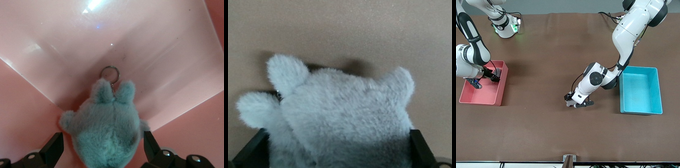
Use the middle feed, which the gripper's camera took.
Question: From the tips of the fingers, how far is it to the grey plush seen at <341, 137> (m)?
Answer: 0.041 m

